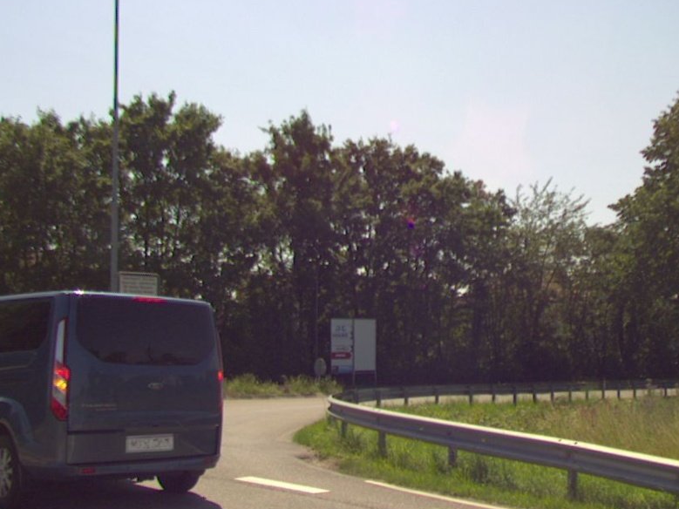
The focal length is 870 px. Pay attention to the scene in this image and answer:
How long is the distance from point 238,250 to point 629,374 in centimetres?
3319

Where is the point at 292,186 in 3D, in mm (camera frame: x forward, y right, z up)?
(39143, -2027, 2868)

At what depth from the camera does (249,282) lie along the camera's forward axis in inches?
1516

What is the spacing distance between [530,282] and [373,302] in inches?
397

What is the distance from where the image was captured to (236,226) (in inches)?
1700

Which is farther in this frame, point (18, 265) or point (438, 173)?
point (438, 173)

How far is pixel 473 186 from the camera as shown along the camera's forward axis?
167 feet

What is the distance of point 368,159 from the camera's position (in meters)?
44.6

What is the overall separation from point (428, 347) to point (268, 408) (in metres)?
37.7

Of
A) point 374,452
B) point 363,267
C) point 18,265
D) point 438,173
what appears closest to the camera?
point 374,452

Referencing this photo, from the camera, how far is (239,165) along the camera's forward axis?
132ft

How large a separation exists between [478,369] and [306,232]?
14.9 m

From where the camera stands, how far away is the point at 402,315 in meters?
44.5

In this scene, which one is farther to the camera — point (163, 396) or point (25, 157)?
point (25, 157)

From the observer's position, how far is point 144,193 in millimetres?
37449

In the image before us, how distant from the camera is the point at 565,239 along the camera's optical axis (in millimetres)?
50847

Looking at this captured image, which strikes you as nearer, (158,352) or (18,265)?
(158,352)

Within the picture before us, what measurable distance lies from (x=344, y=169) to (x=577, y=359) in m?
20.6

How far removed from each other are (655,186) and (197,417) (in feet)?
117

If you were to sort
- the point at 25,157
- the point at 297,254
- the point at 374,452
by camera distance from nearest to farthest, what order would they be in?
the point at 374,452 → the point at 25,157 → the point at 297,254

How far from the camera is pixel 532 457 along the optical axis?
8.98 m

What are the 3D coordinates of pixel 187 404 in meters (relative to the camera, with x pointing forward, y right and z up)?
(7.06, -1.21, -1.17)

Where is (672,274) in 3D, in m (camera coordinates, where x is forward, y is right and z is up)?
(37.67, 14.86, -0.85)
